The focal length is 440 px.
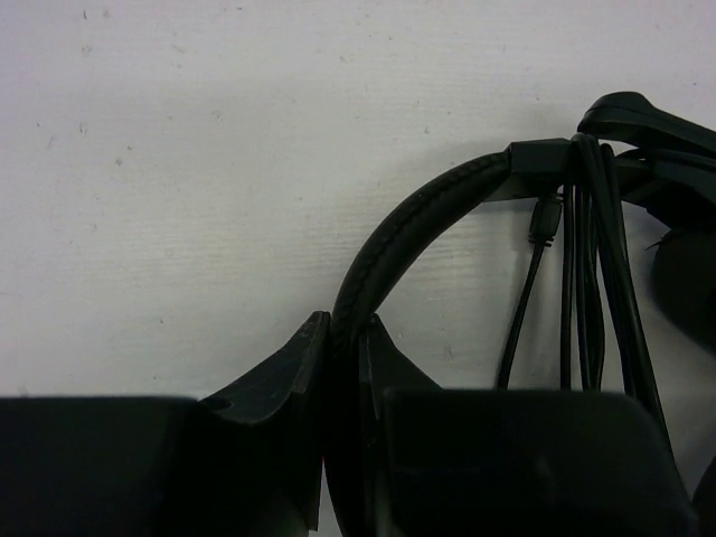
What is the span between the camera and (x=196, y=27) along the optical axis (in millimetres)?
168

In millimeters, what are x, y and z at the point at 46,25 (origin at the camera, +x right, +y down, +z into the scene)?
(-119, -94, 164)

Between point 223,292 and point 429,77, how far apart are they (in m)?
0.117

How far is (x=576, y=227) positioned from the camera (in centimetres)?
14.8

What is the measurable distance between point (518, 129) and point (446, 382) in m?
0.105

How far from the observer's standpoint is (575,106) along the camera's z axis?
0.179 metres

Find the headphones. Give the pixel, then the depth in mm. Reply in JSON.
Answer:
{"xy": [414, 224], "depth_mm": 131}

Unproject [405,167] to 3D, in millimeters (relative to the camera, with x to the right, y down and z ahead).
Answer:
(17, -42, 171)

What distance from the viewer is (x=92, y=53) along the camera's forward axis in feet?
0.539

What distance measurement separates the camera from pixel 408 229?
13.1 cm

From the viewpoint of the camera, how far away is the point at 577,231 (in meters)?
0.148

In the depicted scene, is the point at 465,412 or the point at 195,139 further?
the point at 195,139

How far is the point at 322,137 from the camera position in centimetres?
17.0

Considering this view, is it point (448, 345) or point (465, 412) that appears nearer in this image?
point (465, 412)

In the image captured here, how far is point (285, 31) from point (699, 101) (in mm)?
175

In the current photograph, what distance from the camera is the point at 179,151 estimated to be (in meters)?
0.165

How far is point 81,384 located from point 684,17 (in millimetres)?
284
